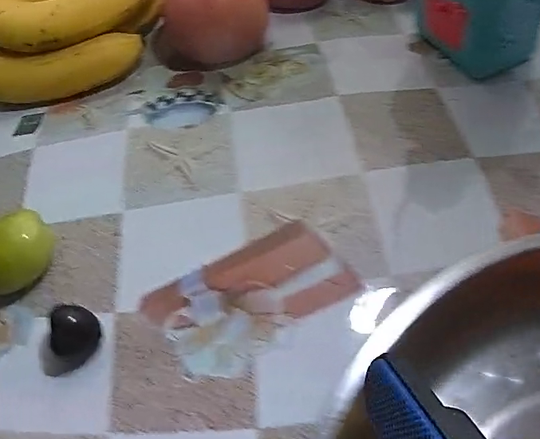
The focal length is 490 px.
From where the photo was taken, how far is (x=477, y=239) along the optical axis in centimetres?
23.2

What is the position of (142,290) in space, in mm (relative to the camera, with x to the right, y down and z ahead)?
(-63, 36, 236)

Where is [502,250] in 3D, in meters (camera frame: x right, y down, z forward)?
(0.100, 0.013, 0.193)

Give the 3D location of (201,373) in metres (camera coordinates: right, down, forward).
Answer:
(-0.029, 0.069, 0.210)

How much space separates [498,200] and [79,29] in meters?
0.285

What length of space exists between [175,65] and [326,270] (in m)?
0.197

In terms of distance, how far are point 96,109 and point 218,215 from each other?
5.15 inches

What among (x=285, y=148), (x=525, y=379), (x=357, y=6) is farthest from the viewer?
(x=357, y=6)

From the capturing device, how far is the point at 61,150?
0.296 meters

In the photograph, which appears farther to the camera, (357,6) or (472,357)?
(357,6)

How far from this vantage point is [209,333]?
0.220 metres

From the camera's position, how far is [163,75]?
332mm

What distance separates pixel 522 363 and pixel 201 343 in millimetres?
150

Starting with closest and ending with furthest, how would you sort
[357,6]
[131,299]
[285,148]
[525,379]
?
[525,379] < [131,299] < [285,148] < [357,6]

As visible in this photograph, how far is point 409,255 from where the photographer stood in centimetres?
23.1

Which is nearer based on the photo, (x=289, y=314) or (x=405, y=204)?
(x=289, y=314)

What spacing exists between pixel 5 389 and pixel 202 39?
0.796ft

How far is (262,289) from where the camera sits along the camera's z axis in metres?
0.231

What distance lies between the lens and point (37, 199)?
275 mm

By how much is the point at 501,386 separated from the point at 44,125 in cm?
32.2

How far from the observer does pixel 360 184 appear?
0.257m

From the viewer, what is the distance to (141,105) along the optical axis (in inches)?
12.25

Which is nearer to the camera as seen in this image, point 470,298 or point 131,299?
point 470,298
